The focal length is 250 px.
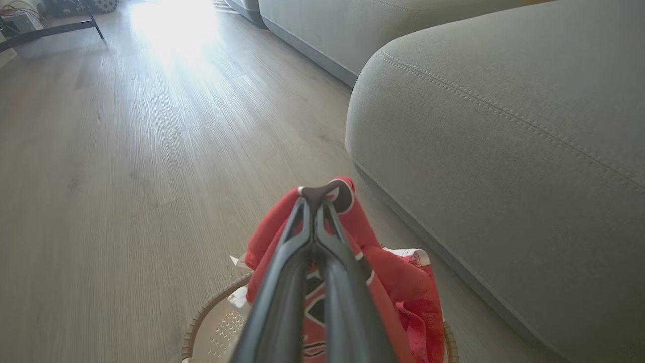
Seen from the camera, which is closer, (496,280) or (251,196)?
(496,280)

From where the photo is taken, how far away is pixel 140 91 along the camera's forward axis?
106.5 cm

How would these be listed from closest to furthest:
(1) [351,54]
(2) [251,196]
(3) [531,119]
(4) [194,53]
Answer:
(3) [531,119] < (2) [251,196] < (1) [351,54] < (4) [194,53]

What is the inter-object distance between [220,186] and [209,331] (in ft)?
1.335

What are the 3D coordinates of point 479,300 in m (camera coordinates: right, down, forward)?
(0.305, 0.242, 0.456)

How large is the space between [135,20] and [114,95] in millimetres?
1380

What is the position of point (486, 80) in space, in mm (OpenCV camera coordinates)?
(216, -122, 314)

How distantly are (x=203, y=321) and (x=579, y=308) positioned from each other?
1.462ft

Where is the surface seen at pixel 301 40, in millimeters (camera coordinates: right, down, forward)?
(-84, -602, 1097)

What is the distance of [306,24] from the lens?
1019 millimetres

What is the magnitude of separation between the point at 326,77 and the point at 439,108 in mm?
836

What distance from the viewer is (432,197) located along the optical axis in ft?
1.281

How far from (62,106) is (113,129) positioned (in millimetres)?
404

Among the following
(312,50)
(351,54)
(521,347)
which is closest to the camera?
(521,347)

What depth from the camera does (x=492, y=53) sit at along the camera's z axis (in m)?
0.340

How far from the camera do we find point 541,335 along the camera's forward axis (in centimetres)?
31.0

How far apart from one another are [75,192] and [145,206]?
0.798ft

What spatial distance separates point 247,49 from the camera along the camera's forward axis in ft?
4.456

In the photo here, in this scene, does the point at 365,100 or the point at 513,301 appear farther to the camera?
the point at 365,100

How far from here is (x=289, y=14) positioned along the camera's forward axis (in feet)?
3.647

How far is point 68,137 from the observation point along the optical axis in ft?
2.776

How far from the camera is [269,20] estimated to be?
133.8 cm
